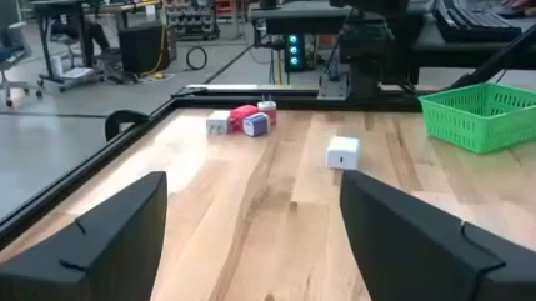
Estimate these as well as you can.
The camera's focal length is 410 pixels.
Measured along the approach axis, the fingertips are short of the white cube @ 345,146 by 38.0 cm.
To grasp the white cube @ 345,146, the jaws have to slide right.
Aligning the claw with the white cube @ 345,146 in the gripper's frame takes 15.0 cm to the right and 16.1 cm down.
